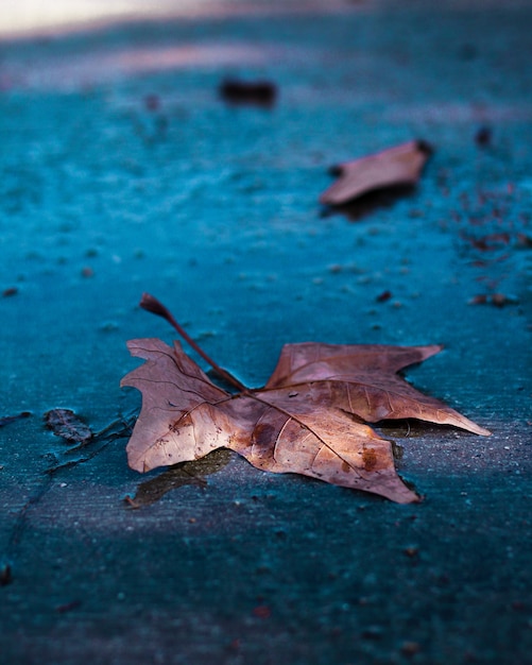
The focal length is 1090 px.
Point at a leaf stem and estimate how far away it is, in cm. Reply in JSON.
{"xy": [168, 316], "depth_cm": 42.8}
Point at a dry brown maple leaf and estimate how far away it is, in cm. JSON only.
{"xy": [284, 412], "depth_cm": 43.8}
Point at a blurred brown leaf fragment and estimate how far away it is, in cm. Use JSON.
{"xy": [377, 172], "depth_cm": 71.8}
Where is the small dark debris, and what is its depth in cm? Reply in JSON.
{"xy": [249, 92], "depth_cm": 100.4}
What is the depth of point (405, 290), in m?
0.58
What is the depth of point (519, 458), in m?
0.43
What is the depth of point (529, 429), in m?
0.45
